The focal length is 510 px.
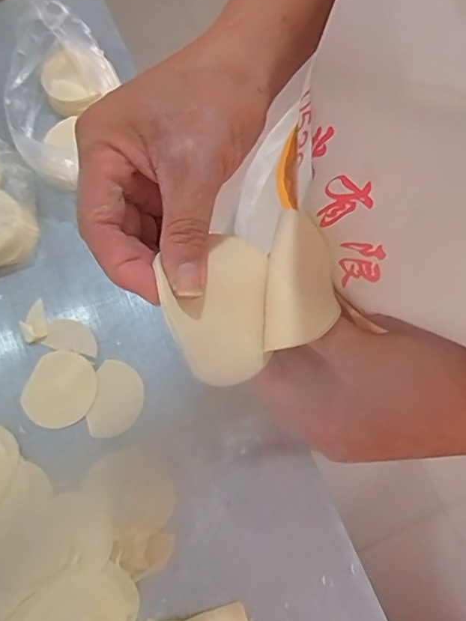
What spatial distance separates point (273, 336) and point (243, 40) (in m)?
0.154

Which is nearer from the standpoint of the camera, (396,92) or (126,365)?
(396,92)

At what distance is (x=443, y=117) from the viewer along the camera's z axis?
200mm

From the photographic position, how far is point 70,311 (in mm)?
611

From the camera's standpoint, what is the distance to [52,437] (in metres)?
0.569

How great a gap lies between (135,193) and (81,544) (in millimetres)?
416

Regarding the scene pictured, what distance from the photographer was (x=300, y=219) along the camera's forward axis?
29.8 cm

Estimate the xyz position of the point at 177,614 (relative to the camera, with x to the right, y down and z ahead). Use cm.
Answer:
(-5.6, 30.9, 52.9)

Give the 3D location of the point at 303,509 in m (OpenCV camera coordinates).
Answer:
(0.076, 0.215, 0.556)

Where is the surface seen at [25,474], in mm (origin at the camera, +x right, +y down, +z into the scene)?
(-222, 175, 552)

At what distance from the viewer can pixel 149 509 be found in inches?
21.45

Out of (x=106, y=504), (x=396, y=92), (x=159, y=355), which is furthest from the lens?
(x=159, y=355)

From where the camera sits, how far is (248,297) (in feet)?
0.929

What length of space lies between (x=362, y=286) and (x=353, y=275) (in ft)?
0.035

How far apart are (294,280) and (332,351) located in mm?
47

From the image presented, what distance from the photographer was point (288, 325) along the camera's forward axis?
27.9 centimetres

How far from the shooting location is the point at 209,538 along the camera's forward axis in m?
0.545

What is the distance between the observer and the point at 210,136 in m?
0.239

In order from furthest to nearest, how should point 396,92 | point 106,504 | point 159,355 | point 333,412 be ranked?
point 159,355
point 106,504
point 333,412
point 396,92

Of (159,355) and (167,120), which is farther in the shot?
(159,355)

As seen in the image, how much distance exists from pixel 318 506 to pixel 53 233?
455mm

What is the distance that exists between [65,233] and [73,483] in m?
0.301

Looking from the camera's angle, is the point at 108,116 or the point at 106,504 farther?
the point at 106,504
